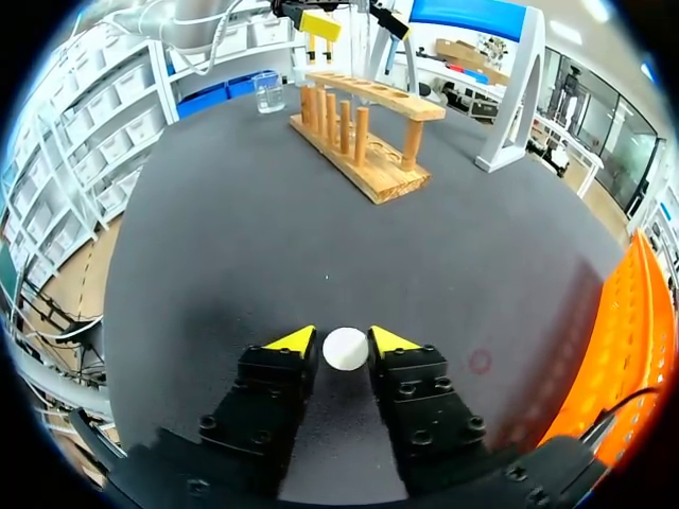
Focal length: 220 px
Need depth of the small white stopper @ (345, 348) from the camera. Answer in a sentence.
In this image, the depth of the small white stopper @ (345, 348) is roughly 106 mm.

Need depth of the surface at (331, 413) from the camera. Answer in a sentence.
In this image, the depth of the surface at (331, 413) is roughly 97 mm.

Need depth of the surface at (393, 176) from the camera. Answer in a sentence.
In this image, the depth of the surface at (393, 176) is roughly 200 mm.

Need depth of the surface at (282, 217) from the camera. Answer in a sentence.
In this image, the depth of the surface at (282, 217) is roughly 187 mm.

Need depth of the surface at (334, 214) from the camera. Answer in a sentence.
In this image, the depth of the surface at (334, 214) is roughly 188 mm.

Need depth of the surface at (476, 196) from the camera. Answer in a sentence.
In this image, the depth of the surface at (476, 196) is roughly 206 mm.

